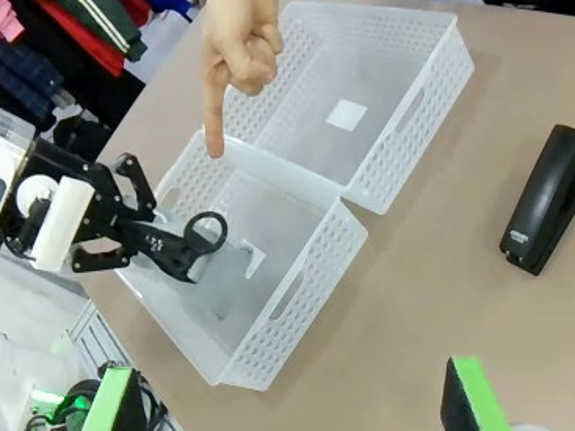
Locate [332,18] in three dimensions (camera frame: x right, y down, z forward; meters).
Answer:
(0.057, -0.249, 0.688)

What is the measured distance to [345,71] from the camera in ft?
2.324

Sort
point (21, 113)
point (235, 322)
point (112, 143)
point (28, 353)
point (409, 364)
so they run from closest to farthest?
point (409, 364)
point (235, 322)
point (28, 353)
point (112, 143)
point (21, 113)

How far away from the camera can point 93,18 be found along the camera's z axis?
5.924 ft

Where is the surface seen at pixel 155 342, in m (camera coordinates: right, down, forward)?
(-0.168, 0.163, 0.704)

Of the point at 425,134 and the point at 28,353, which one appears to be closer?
the point at 425,134

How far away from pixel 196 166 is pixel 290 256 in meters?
0.195

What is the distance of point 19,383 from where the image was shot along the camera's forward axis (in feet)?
3.029

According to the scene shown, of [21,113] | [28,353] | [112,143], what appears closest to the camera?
[28,353]

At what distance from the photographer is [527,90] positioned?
0.522 m

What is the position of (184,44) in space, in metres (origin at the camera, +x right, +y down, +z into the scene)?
(-0.202, -0.335, 1.071)

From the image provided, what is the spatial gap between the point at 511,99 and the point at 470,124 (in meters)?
0.049

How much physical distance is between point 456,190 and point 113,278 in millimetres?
541

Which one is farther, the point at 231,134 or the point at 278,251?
the point at 231,134

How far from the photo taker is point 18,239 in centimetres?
44.6

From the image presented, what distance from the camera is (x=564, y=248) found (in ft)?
1.408

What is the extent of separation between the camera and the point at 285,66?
0.754m

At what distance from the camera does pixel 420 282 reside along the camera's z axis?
0.505 m

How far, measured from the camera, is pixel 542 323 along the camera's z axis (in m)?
0.413

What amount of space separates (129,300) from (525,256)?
0.558 meters

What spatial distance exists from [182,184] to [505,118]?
1.343ft

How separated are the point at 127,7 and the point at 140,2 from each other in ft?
0.171

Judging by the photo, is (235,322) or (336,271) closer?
(336,271)
